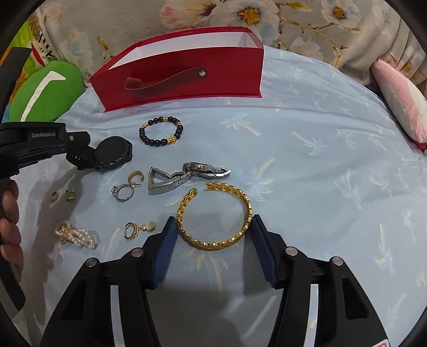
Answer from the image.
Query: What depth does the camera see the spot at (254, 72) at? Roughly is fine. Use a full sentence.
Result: In camera coordinates, the spot at (254, 72) has a depth of 22 centimeters.
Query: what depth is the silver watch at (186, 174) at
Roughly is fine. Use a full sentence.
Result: The z-distance from the camera to the silver watch at (186, 174) is 15 centimeters.
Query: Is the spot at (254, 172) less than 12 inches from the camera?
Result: yes
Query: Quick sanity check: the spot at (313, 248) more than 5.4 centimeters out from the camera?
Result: yes
